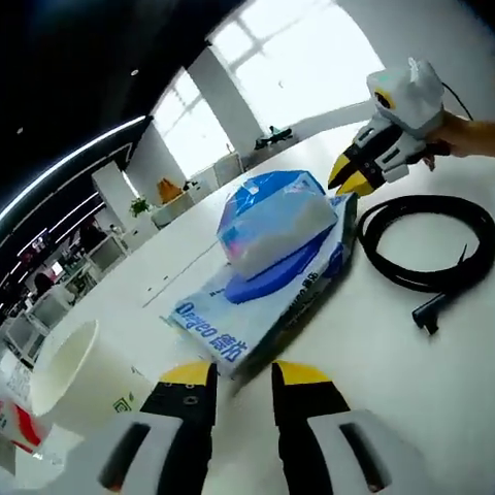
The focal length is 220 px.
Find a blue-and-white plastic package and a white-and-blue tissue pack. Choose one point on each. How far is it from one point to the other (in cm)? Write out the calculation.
Blue-and-white plastic package: at (279, 210), depth: about 18.0 cm
White-and-blue tissue pack: at (238, 308), depth: about 17.6 cm
Offset across the image: about 8.8 cm
Depth offset = 18.0 - 17.6 = 0.4 cm
Total distance = sqrt(offset across the image^2 + depth offset^2) = sqrt(8.8^2 + 0.4^2) = 8.8 cm
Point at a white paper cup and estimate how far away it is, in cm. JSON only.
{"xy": [87, 384], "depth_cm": 6.7}
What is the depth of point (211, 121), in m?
2.996
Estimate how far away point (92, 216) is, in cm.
467.8
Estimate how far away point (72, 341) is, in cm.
10.4
